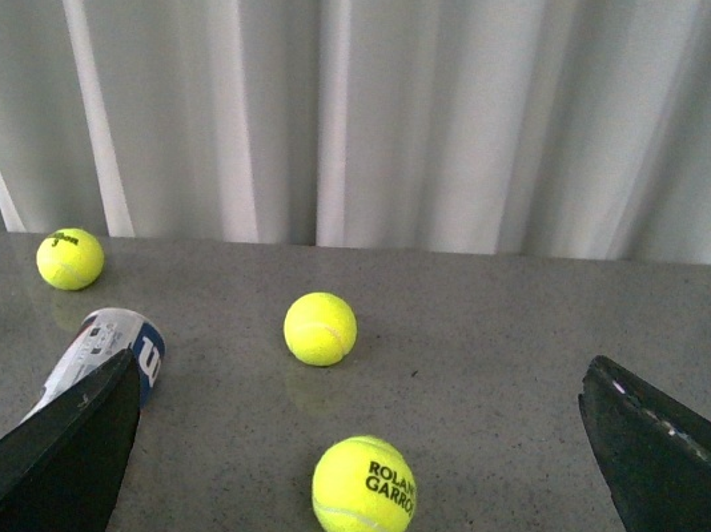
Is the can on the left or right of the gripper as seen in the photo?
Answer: Left
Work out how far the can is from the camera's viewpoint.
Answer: 0.421 m
